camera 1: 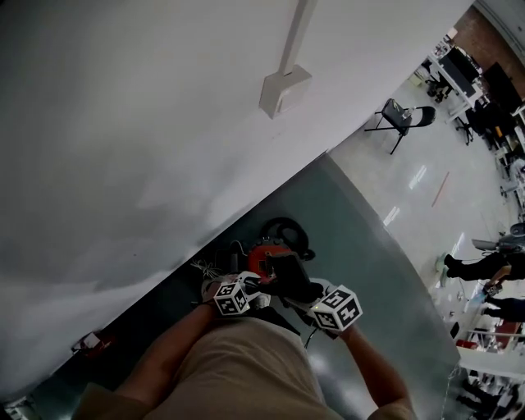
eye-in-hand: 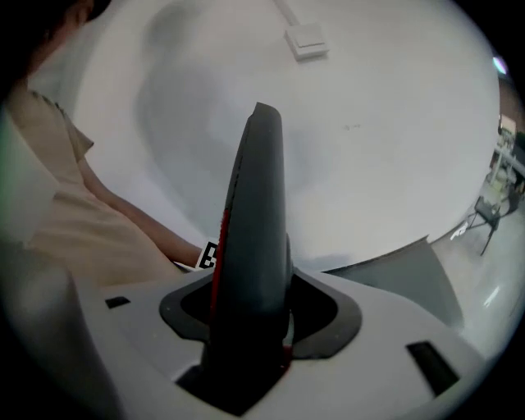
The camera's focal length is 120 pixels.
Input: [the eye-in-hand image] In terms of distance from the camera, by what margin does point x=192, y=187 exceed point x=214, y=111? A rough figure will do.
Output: 163 millimetres
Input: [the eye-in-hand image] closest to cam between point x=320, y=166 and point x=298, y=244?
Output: Point x=320, y=166
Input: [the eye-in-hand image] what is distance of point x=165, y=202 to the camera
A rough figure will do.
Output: 501 millimetres
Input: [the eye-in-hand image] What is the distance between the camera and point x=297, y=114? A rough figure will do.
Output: 282 millimetres
